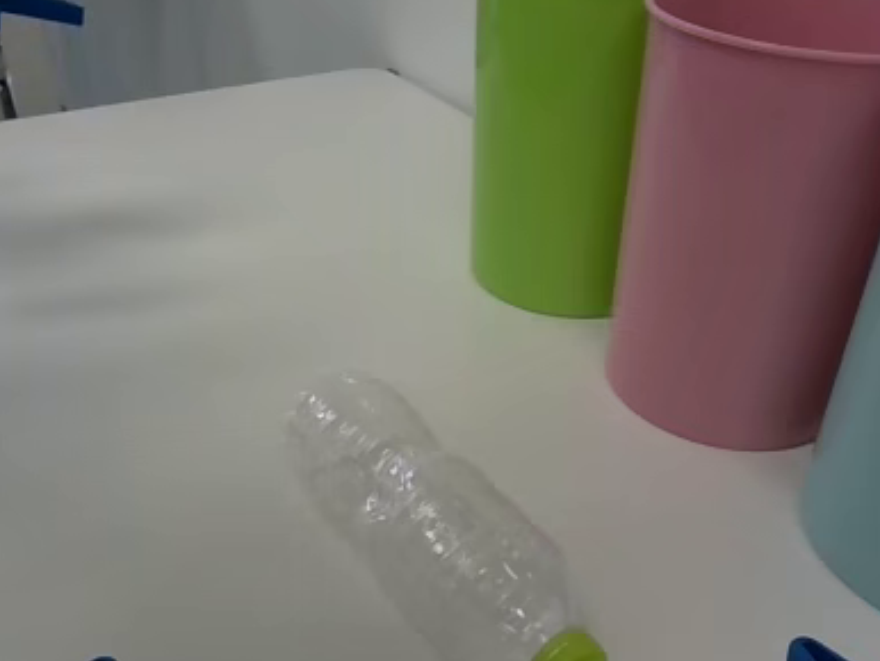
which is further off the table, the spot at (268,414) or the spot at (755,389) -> The spot at (755,389)
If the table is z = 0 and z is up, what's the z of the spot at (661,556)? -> 0.0 cm
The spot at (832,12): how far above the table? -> 20.7 cm
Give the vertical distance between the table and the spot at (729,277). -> 10.7 cm
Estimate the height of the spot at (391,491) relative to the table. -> 4.1 cm
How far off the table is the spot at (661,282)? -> 9.0 cm
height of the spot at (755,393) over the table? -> 4.1 cm
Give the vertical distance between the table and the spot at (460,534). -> 5.1 cm
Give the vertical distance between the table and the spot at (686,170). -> 15.5 cm
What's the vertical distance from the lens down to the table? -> 32.3 cm
